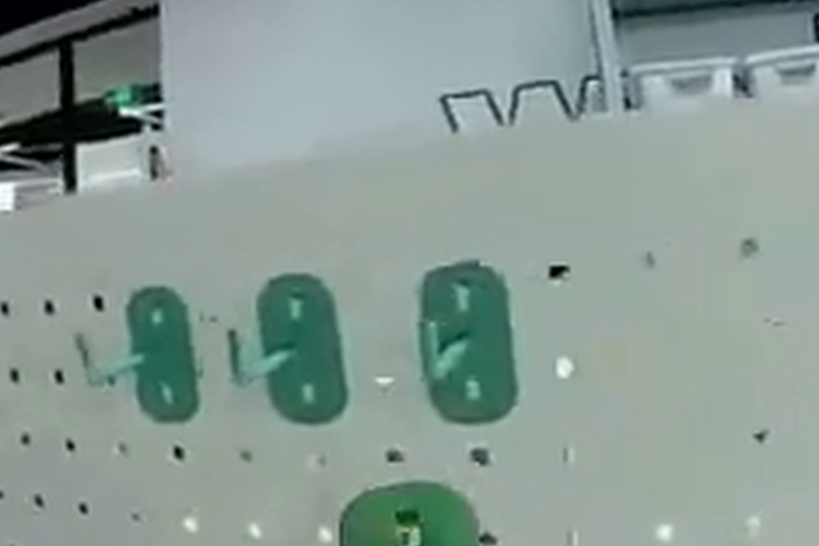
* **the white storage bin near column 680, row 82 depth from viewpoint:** 1976 mm
